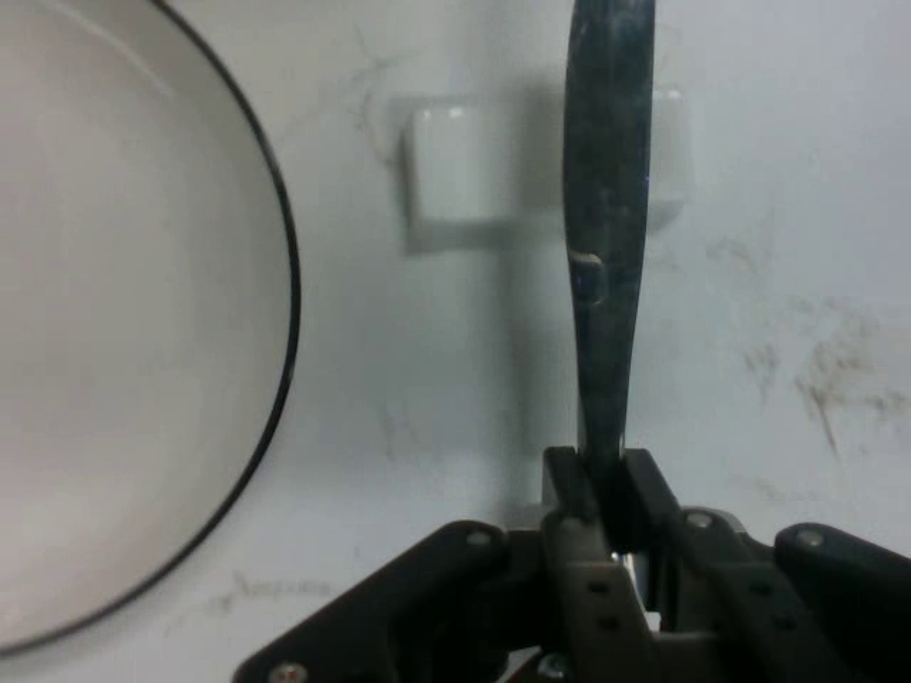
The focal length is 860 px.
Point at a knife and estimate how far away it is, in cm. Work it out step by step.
Location: (609, 255)
Edges: (565, 237), (645, 240)
Size in the image = sqrt((645 - 565)**2 + (240 - 237)**2) = 80 px
Real size ~ 1.5 cm
Depth = focal length * real size / size in the image = 860 * 1.5 / 80 = 16.1 cm
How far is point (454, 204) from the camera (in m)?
0.215
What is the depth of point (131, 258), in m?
0.222
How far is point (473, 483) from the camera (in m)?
0.228
